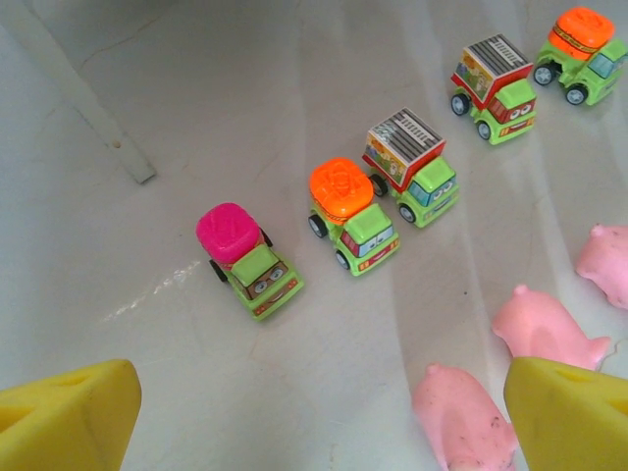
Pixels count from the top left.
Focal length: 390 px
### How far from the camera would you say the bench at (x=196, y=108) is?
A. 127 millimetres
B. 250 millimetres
B.

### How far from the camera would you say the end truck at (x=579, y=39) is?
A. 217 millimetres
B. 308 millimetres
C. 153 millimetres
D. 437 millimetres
A.

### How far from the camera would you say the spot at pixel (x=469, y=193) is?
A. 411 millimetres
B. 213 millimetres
B.

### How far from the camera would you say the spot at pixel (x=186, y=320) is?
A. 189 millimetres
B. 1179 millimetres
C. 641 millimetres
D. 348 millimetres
A.

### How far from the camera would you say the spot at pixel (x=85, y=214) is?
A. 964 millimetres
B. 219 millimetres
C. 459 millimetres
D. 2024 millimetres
B.

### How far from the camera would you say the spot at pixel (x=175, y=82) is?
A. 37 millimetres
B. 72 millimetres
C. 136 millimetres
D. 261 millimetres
D.

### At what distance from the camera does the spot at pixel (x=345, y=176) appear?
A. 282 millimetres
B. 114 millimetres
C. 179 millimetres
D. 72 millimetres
C.

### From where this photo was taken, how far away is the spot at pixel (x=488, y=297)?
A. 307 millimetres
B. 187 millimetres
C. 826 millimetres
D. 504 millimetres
B.

